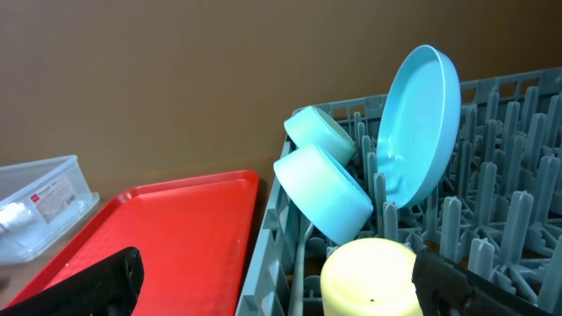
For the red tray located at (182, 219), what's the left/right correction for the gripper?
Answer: Roughly 160 millimetres left.
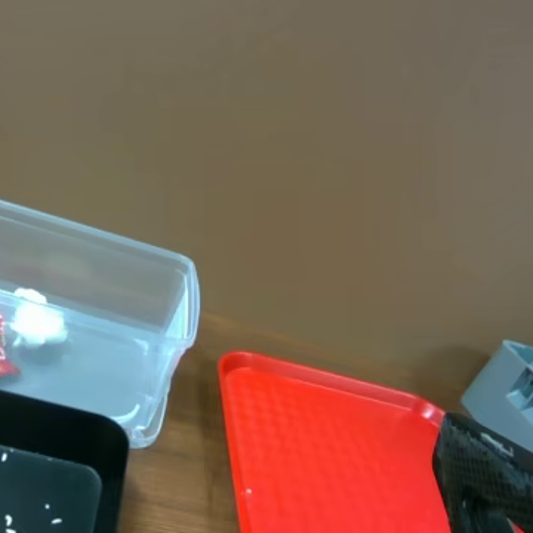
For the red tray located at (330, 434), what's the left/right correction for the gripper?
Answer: Roughly 127 millimetres right.
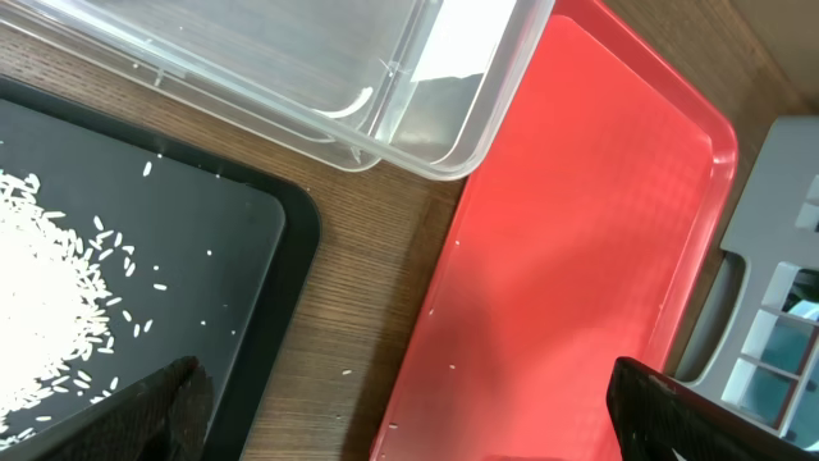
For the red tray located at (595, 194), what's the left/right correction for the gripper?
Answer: Roughly 153 millimetres right.
